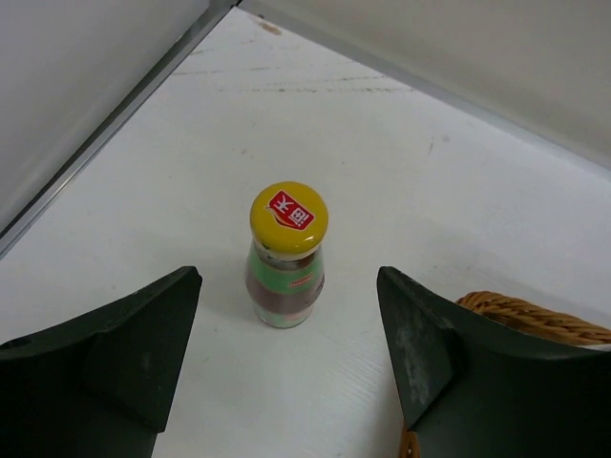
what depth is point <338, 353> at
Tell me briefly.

Looks like 317 millimetres.

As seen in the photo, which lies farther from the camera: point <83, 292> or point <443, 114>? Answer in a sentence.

Point <443, 114> is further away.

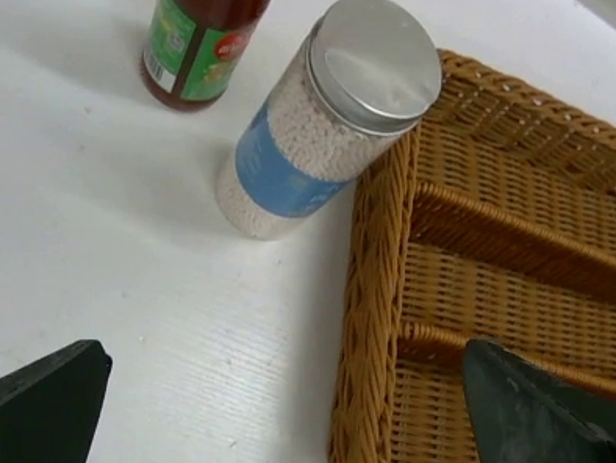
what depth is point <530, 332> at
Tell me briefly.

Looks like 423 millimetres.

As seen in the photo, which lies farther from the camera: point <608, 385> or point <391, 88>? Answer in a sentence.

Point <608, 385> is further away.

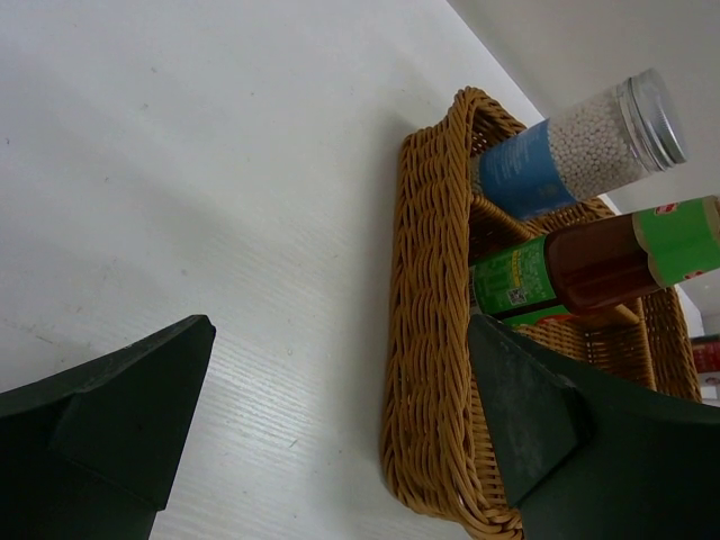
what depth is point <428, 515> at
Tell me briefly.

Looks like 238 millimetres.

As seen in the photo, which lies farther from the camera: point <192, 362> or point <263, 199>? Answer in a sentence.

Point <263, 199> is further away.

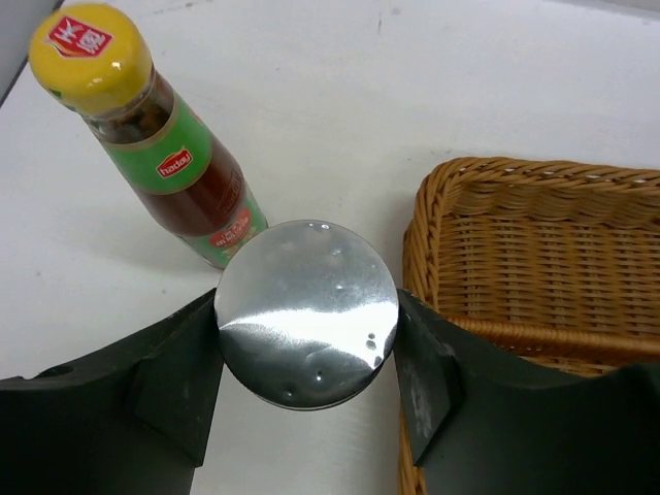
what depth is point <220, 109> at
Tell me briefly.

Looks like 331 millimetres.

